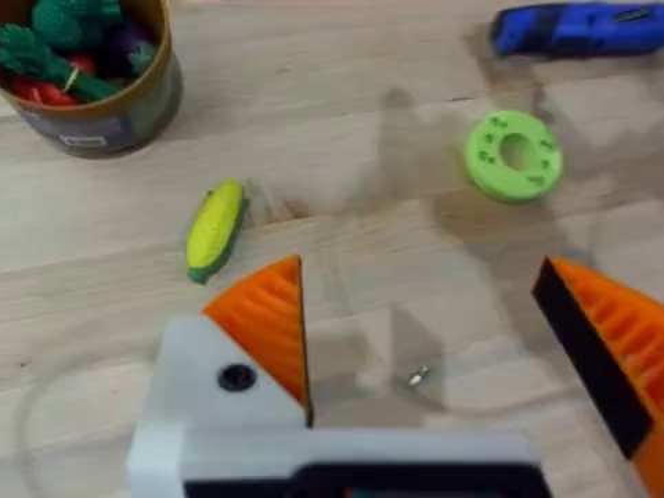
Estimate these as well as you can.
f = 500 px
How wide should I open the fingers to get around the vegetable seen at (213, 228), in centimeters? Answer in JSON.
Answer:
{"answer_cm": 3.6}
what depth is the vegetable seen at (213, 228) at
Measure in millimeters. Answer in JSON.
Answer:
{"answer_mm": 403}
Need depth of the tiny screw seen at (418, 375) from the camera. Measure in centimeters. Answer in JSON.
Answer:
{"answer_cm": 42.6}
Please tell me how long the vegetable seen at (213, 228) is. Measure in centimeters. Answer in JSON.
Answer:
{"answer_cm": 9.3}
